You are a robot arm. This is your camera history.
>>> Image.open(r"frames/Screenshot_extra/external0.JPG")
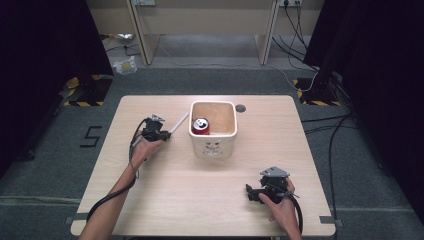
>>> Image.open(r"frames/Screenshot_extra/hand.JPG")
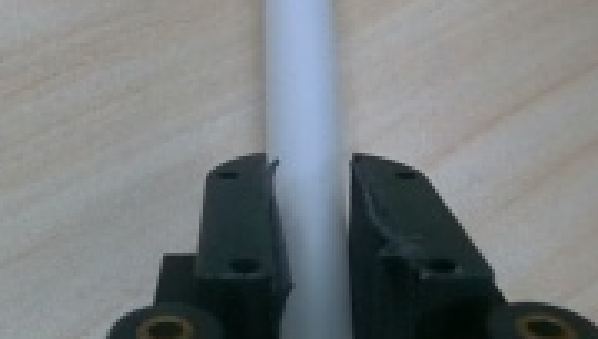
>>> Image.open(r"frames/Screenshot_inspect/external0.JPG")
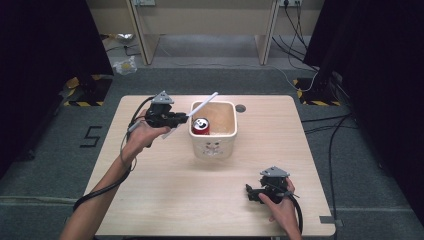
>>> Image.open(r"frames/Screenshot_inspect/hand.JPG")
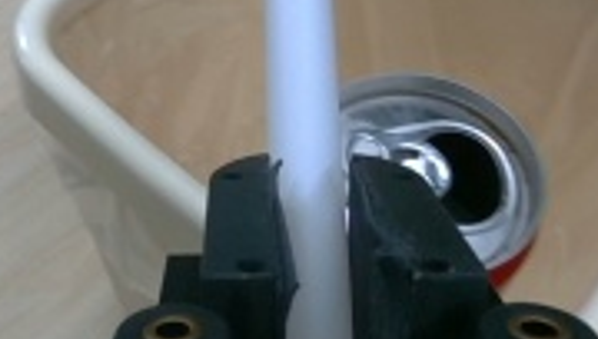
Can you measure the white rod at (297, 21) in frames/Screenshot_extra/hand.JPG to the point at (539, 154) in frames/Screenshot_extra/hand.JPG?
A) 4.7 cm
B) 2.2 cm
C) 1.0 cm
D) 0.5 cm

A

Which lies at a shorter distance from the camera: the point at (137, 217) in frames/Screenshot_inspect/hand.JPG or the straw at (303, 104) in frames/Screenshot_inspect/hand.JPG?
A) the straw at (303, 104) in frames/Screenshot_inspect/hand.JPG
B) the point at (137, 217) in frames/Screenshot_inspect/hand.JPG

A

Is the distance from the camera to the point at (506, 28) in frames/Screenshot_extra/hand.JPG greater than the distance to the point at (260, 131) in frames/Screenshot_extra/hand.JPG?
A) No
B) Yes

B

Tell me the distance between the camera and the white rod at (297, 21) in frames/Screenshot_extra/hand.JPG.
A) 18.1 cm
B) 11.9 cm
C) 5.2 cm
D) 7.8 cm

B

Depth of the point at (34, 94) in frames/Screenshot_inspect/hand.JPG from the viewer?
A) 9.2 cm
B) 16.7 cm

B

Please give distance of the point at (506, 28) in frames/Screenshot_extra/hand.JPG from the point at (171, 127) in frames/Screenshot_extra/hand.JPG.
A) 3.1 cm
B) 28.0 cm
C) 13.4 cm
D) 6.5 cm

D

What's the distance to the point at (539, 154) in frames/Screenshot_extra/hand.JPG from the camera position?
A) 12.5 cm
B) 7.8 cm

A

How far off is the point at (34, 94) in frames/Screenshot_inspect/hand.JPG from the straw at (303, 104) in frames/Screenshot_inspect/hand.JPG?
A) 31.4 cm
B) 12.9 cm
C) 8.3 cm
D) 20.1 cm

C

